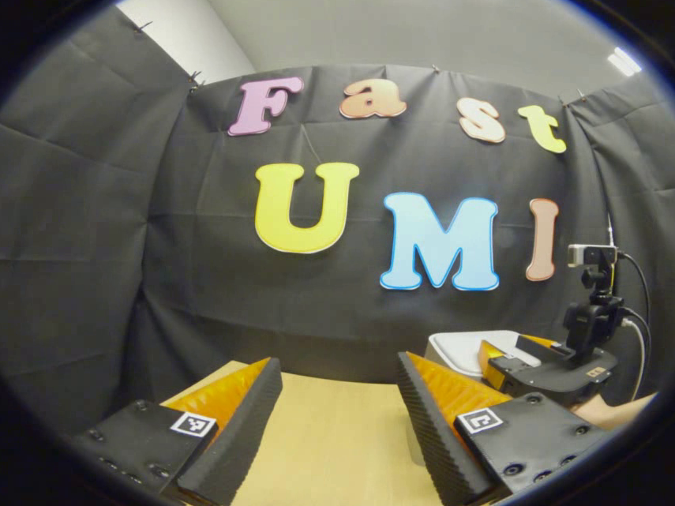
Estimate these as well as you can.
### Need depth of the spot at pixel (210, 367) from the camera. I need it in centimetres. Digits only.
82.0

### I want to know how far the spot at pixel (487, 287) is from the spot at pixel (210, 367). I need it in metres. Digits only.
1.057

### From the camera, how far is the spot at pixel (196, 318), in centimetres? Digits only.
82.2

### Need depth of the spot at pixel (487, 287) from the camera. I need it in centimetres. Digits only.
67.7

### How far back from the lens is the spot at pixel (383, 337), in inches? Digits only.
30.1

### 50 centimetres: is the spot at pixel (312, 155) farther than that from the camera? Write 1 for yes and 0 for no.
1

